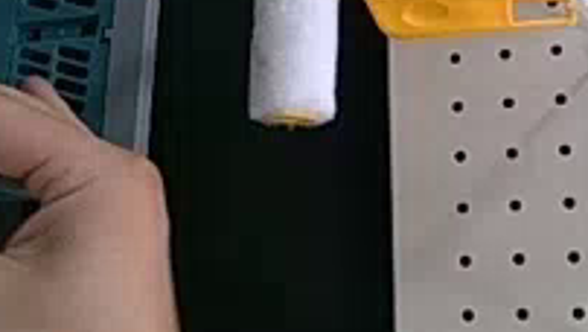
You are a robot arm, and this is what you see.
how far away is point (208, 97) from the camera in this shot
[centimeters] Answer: Approximately 42.0 centimeters.
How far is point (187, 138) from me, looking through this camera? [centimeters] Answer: Looks like 42.0 centimeters.
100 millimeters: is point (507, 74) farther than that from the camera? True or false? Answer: True.
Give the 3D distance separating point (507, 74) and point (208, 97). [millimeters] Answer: I get 192 millimeters.
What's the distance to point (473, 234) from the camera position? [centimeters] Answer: 33.9 centimeters from the camera.
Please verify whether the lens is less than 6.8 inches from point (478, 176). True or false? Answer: False.
